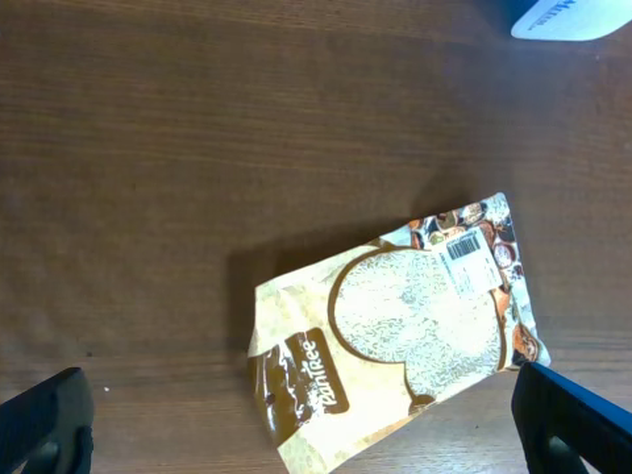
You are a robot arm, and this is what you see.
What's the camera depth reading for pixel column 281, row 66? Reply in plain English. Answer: It's 0.319 m away.
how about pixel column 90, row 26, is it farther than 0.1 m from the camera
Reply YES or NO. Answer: YES.
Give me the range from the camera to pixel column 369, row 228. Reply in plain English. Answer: Maybe 0.338 m.
